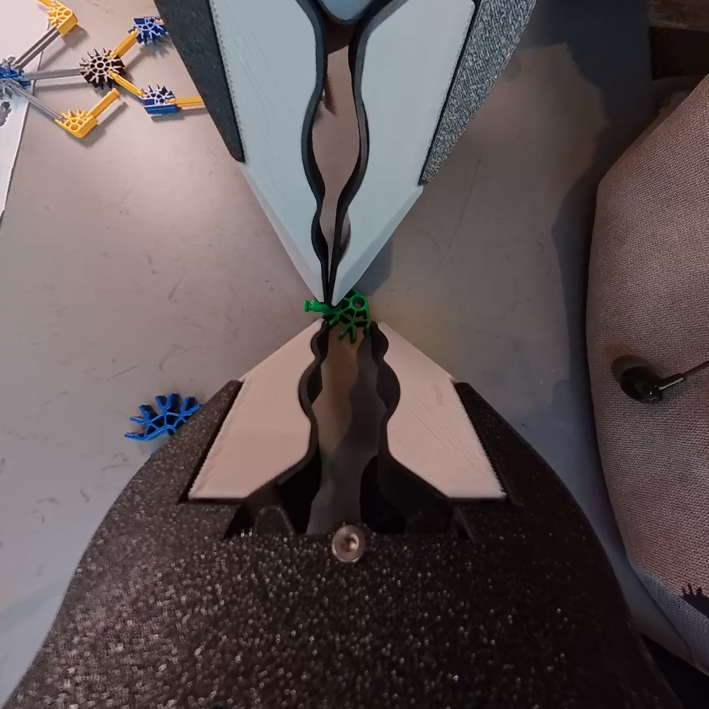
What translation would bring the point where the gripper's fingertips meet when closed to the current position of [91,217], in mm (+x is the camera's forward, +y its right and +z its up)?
(6, -141, 59)

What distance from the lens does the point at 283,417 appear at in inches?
3.25

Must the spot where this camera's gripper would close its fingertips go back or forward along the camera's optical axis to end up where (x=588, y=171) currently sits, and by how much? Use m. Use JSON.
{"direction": "forward", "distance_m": 0.024}

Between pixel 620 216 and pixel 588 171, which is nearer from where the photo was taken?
pixel 620 216

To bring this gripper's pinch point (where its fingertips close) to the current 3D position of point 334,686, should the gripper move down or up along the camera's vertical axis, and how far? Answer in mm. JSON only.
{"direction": "down", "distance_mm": 57}

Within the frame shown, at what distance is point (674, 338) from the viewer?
4.66 inches

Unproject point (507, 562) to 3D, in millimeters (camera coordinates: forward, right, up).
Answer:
(50, 26, -35)

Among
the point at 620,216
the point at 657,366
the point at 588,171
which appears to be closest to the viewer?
the point at 657,366

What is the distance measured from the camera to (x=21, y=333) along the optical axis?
0.483 ft

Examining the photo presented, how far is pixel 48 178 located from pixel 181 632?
22.9cm

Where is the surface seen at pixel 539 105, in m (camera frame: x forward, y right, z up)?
(0.183, 0.114, 0.153)

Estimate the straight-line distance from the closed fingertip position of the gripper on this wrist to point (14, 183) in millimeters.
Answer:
199

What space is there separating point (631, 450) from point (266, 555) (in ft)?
0.527

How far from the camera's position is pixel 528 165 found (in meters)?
0.176

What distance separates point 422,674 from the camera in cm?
3.9

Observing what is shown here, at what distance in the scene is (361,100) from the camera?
0.084m

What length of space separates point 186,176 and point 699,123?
236 millimetres

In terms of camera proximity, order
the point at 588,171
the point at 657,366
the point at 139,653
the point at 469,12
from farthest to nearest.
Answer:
the point at 588,171 > the point at 657,366 > the point at 469,12 > the point at 139,653

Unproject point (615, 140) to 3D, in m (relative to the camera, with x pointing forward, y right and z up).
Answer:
(0.181, 0.159, 0.131)

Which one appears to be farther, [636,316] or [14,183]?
[14,183]

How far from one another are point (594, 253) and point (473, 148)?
0.300ft

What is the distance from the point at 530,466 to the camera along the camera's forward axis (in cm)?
7.0

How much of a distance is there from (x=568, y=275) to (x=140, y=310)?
0.230 meters

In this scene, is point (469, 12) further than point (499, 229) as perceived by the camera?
No

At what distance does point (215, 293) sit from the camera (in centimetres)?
15.5

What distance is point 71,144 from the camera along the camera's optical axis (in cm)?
16.6

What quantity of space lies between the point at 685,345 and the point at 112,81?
0.311m
